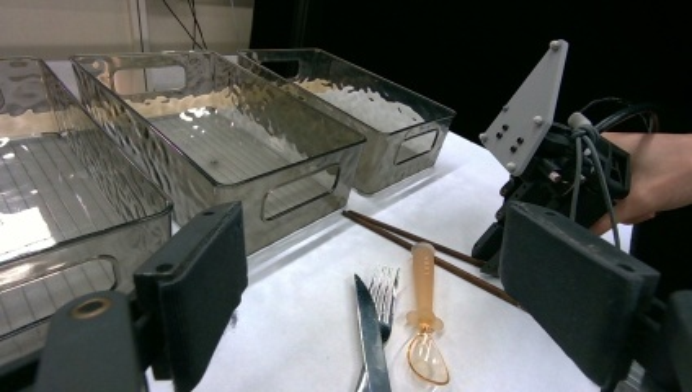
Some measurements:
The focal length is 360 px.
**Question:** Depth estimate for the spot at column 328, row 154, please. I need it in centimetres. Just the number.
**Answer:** 28.7

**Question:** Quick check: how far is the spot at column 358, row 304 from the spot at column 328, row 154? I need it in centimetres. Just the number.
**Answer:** 11.9

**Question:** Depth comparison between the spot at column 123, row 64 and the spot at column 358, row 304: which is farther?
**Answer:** spot at column 123, row 64

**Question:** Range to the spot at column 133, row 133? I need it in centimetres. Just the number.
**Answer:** 29.0

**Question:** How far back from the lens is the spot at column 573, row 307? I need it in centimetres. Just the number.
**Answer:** 7.6

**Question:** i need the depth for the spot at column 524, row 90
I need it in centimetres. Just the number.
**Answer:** 25.6

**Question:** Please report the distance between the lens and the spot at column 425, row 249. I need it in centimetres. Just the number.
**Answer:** 30.7

